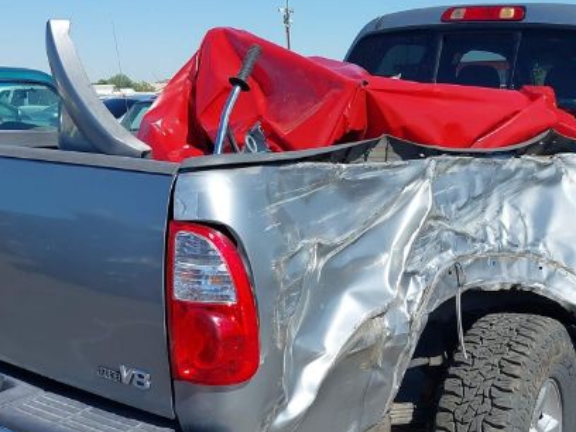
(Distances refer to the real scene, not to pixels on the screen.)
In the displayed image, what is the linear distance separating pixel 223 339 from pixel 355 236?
545 millimetres

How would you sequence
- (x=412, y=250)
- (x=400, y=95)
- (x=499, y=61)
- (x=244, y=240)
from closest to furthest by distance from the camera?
(x=244, y=240), (x=412, y=250), (x=400, y=95), (x=499, y=61)

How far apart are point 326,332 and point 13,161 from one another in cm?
102

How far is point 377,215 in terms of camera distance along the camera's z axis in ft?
9.59

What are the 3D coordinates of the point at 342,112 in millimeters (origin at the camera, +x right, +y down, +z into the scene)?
(184, -346, 3488)

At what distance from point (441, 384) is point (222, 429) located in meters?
1.12

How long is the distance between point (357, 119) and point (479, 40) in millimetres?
1498

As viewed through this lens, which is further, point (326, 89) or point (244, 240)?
point (326, 89)

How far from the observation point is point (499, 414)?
3.18 meters

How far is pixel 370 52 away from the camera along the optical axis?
5.30 meters

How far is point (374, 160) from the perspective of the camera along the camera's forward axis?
3.19m

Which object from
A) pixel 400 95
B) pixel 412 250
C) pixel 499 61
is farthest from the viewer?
pixel 499 61

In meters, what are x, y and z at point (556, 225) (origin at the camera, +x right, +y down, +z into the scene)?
(0.94, 0.03, 3.55)

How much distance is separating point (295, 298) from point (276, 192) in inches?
10.9

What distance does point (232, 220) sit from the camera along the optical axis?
2512 millimetres

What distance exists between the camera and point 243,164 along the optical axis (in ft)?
8.56

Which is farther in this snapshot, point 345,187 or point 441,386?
point 441,386

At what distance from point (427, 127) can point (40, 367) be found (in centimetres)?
149

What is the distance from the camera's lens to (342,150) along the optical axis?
2.99m

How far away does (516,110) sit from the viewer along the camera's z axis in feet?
12.2

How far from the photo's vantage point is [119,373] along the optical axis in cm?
270

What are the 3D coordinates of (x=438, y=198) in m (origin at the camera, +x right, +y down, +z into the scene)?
(0.46, -0.05, 3.14)

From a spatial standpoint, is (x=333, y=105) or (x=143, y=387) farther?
(x=333, y=105)
